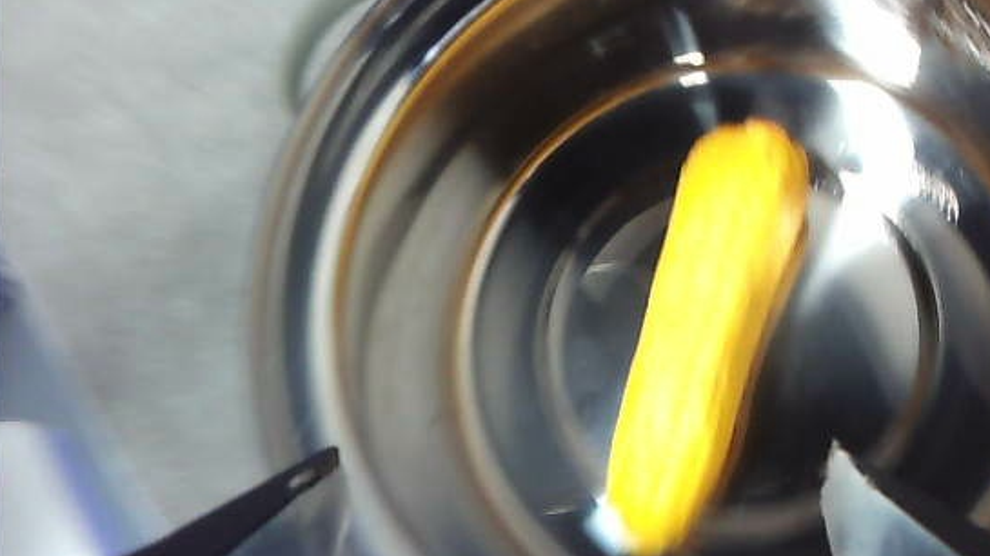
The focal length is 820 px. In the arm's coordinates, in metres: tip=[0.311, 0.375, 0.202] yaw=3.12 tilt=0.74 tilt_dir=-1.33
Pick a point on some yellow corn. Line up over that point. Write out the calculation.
Yellow corn: pixel (711, 331)
Going straight down, the gripper lands at: (670, 526)
Error right in the image ≈ 0.015 m
Error up in the image ≈ 0.053 m
Image right, in the arm's axes = (cos(yaw), sin(yaw)) = (cos(3.12), sin(3.12)) = (-1.000, 0.022)
Image up, in the arm's axes = (-sin(yaw), cos(yaw)) = (-0.022, -1.000)
Move = error right × image right + error up × image up = 0.015 × (-1.000, 0.022) + 0.053 × (-0.022, -1.000) = (-0.016, -0.053) m
Target = tip + move = (0.311, 0.375) + (-0.016, -0.053) = (0.295, 0.322) m
Distance to move = √((-0.016)² + (-0.053)²) = 0.055 m
Already lined up (within 0.02 m)? 0.055 ≥ 0.02, so no
